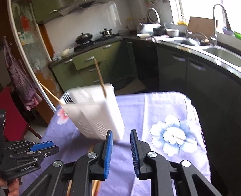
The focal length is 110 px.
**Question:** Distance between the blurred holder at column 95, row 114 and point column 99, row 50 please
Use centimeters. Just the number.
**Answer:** 155.8

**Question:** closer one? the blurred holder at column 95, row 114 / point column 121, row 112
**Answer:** blurred holder at column 95, row 114

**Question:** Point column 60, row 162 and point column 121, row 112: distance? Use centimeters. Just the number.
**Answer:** 35.4

